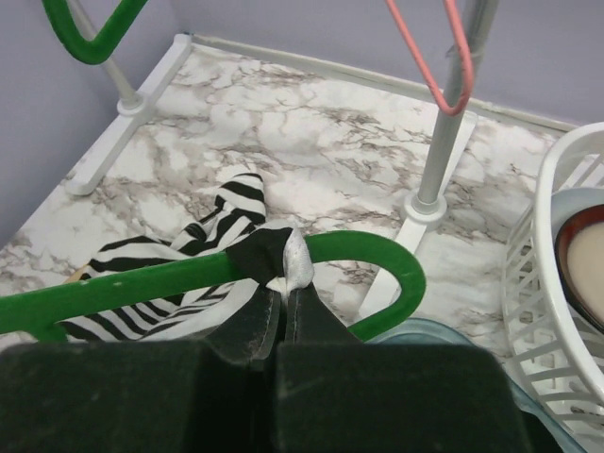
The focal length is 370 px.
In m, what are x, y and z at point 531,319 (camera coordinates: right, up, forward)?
(0.223, -0.089, 0.359)

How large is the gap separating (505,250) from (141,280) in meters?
0.45

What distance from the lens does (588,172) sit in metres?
0.40

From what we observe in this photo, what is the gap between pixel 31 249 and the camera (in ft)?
1.77

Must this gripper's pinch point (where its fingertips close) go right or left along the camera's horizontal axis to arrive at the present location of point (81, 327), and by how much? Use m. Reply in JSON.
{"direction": "left", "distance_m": 0.257}

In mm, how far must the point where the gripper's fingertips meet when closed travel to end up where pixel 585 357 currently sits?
254

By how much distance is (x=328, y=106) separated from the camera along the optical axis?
0.62m

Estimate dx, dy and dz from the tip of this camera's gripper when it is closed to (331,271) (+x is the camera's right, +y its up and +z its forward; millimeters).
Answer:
(42, -36, 337)

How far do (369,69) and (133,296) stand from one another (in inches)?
25.00

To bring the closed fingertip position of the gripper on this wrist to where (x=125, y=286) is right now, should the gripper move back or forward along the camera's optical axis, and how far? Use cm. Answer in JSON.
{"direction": "back", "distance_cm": 2.2}

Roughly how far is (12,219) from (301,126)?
0.48 metres

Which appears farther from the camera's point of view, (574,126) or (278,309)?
(574,126)

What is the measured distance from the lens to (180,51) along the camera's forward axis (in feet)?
2.28

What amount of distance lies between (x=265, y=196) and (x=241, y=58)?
31.8 cm

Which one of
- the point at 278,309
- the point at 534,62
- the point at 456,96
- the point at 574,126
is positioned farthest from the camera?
the point at 574,126

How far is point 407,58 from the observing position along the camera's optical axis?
0.60 metres

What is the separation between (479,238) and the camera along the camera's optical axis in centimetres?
49.0

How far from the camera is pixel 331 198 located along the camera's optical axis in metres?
0.54

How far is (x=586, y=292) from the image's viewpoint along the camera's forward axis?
36.4cm

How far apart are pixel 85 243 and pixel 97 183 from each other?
0.345 feet

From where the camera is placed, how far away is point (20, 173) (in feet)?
1.85

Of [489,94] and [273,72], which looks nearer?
[489,94]

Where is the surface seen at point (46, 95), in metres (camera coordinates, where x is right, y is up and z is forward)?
(-0.397, 0.204, 0.563)

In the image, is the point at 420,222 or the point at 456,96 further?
the point at 420,222

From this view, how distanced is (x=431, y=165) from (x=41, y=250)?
554 mm

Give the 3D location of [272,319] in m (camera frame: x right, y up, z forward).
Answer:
(-0.008, -0.023, 0.092)

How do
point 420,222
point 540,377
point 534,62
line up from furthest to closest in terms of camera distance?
point 534,62, point 420,222, point 540,377
